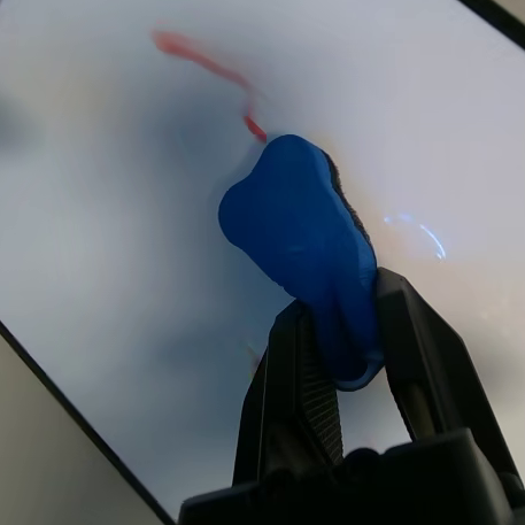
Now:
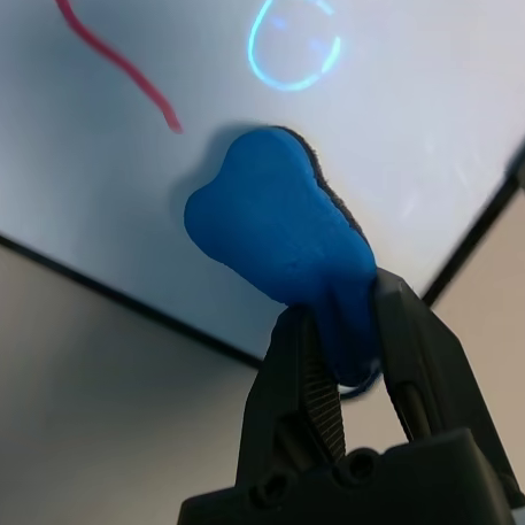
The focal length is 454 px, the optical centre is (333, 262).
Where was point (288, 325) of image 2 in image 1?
on the gripper
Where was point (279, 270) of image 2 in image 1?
moved
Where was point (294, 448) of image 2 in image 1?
on the gripper
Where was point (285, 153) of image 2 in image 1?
moved
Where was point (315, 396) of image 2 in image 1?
on the gripper
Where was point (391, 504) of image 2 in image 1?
on the gripper
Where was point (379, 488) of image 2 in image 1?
on the gripper
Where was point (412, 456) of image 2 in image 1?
on the gripper
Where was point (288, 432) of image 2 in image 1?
on the gripper
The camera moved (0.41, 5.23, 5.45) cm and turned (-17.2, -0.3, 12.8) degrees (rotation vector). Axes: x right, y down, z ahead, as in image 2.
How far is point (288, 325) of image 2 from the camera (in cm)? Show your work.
Match in image 1: it moves with the camera, so can't triangulate
Depth by eye: about 11.7 cm
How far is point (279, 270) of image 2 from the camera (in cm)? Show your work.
Match in image 1: it moved, so can't triangulate
Depth by eye: about 12.6 cm
